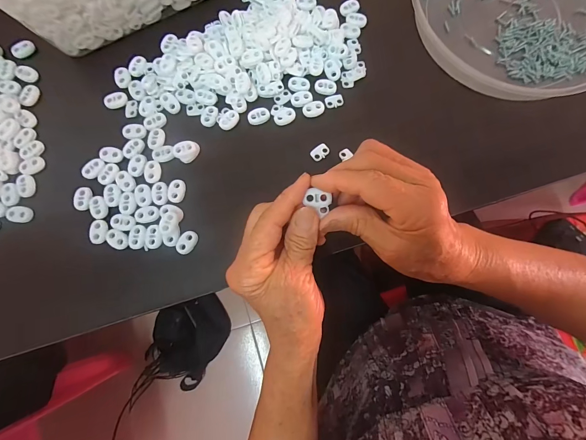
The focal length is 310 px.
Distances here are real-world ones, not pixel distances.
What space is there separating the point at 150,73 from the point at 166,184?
0.123 m

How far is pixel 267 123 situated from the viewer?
1.039 ft

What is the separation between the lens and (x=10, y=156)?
314 mm

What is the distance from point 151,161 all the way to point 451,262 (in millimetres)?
282

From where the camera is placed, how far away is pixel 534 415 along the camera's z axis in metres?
0.201

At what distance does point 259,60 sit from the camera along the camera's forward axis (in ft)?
1.028

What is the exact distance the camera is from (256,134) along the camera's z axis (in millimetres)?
316

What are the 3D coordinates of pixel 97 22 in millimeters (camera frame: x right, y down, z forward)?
(-193, -196, 317)

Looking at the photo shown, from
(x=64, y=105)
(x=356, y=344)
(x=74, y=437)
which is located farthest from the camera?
(x=74, y=437)

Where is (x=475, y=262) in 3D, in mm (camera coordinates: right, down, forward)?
(132, 31, 218)

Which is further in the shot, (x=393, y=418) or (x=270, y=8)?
(x=270, y=8)

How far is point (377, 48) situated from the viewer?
32.5cm

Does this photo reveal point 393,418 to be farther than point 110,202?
No

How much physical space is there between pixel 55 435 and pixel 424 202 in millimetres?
1007

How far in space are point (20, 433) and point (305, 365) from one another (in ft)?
2.582

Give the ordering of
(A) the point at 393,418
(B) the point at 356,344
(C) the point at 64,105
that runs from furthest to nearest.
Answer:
(B) the point at 356,344 → (C) the point at 64,105 → (A) the point at 393,418

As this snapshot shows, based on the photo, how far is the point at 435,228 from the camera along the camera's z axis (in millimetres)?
188

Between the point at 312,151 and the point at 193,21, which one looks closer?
the point at 312,151

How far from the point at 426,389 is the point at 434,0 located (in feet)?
1.338

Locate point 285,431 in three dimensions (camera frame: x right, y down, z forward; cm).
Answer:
(-0.5, 17.6, 26.0)

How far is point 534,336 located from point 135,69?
519 millimetres

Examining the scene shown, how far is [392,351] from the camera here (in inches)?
13.18

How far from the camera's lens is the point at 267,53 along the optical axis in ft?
1.025
